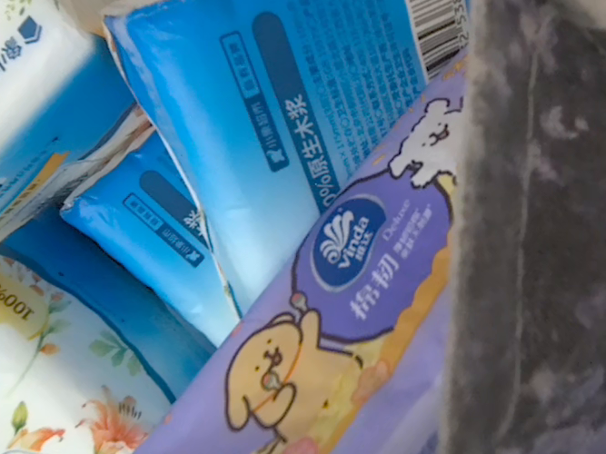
distance from camera to point <63, 330>? A rough figure will do. Reply in plain English. Answer: Roughly 23 cm.
Is distance camera to point <0, 58> smaller than 10 cm? Answer: no
From this vantage point, how far off is point <207, 160>? A rough figure will do. Reply in plain English. Answer: I'd say 15 cm.
Which of the two, point <284, 109> or point <533, 353>, is further from the camera? Reply in plain English. Answer: Point <284, 109>, it's more distant.
